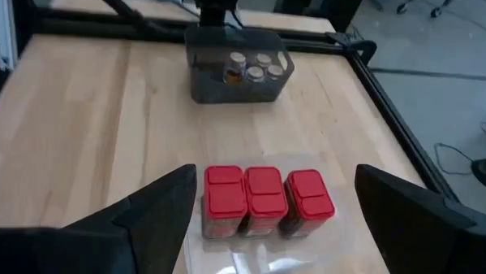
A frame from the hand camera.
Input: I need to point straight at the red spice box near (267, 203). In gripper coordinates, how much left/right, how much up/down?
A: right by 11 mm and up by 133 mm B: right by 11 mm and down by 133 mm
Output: B
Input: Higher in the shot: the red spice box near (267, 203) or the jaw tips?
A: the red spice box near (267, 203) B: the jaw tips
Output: B
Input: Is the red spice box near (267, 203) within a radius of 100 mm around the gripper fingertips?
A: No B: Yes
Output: A
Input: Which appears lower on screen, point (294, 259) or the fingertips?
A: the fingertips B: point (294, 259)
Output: B
